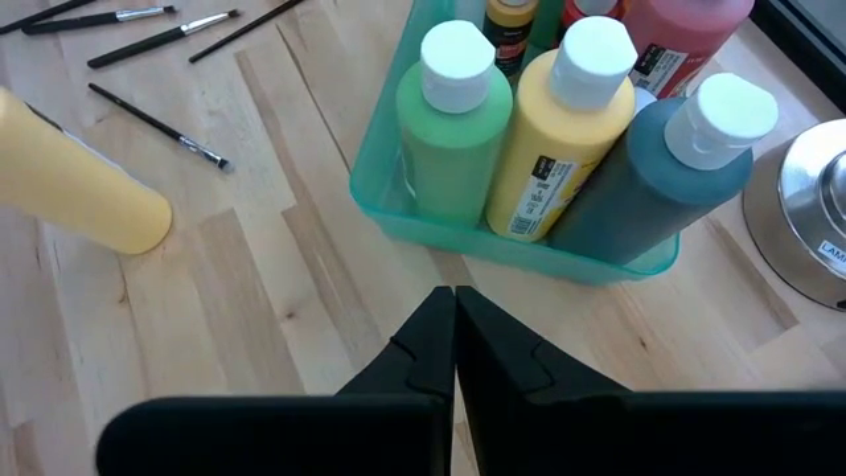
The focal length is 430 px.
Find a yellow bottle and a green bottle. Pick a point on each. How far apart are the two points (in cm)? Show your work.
Yellow bottle: at (574, 107), depth ~ 16.8 cm
Green bottle: at (454, 91), depth ~ 15.6 cm
Gap across the image ~ 4.8 cm
Depth gap = 16.8 - 15.6 = 1.2 cm
Straight-line distance = sqrt(gap across the image**2 + depth gap**2) = sqrt(4.8**2 + 1.2**2) = 4.9 cm
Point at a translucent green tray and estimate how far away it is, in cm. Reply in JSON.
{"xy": [384, 197], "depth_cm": 31.3}
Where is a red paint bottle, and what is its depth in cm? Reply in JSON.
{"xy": [680, 31], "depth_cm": 19.3}
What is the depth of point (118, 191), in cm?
25.8
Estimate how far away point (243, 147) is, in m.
0.33
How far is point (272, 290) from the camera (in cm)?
29.4
